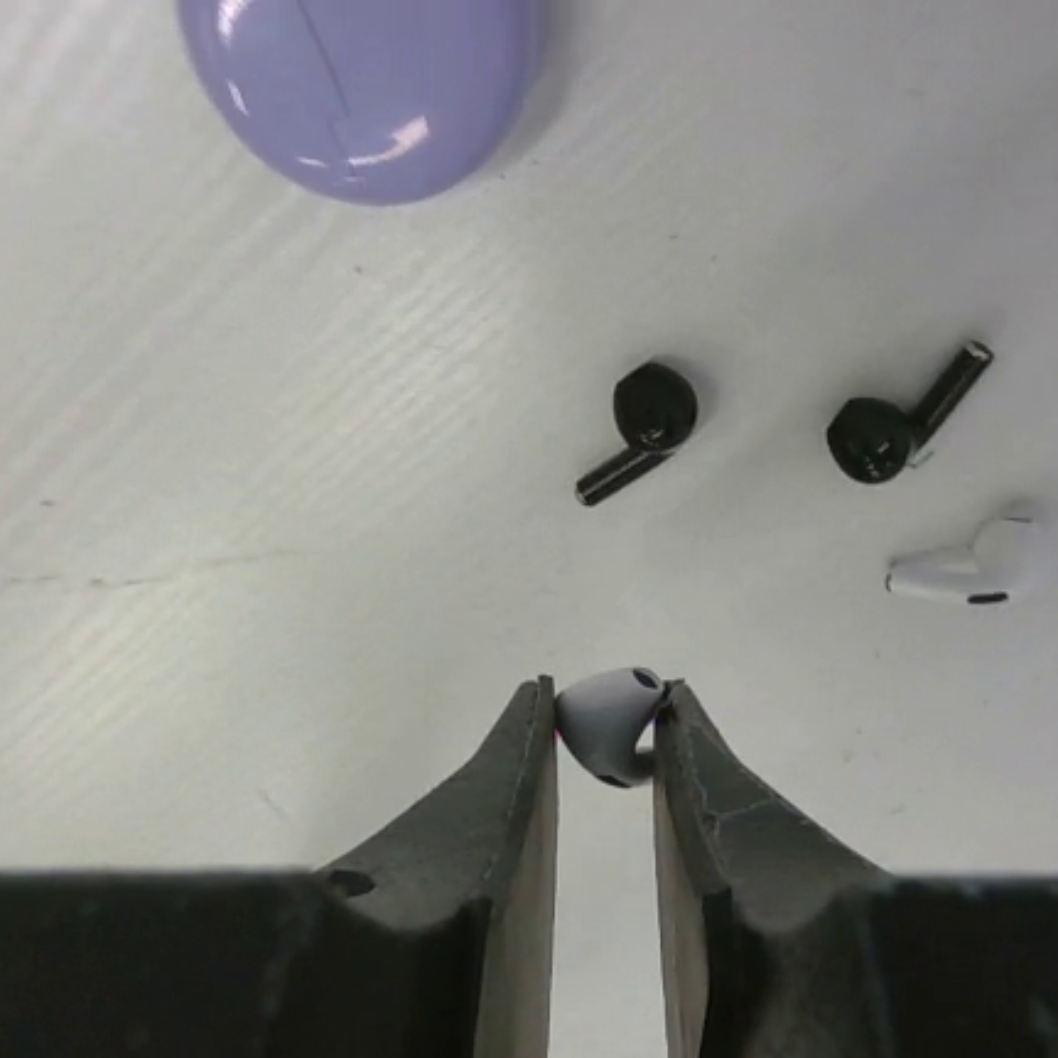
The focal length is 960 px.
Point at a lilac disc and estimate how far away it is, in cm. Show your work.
Position in the image: (371, 99)
Edge pixels: (214, 101), (521, 101)
Apparent size = 521 - 214 = 307 px
Real size ≈ 4.3 cm
Depth = focal length * real size / apparent size = 960 * 4.3 / 307 = 13.4 cm
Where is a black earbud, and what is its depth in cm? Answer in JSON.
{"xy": [656, 398], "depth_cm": 17.2}
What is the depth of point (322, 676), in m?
0.223
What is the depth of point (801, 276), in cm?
16.6
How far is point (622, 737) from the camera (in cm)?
13.7
